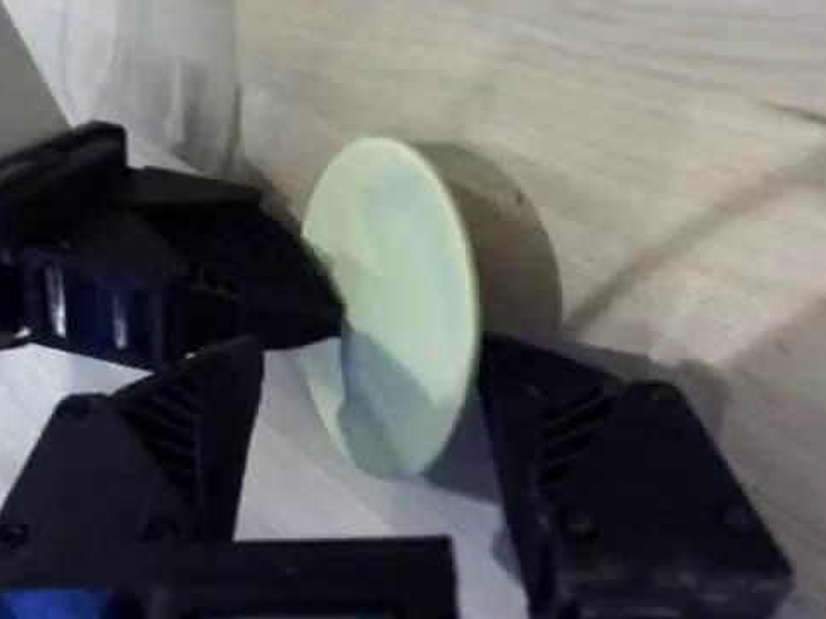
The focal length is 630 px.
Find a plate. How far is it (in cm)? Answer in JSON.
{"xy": [397, 328], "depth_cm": 20.8}
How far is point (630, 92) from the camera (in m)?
0.180
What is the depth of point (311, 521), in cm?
27.7
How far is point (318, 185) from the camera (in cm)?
24.2
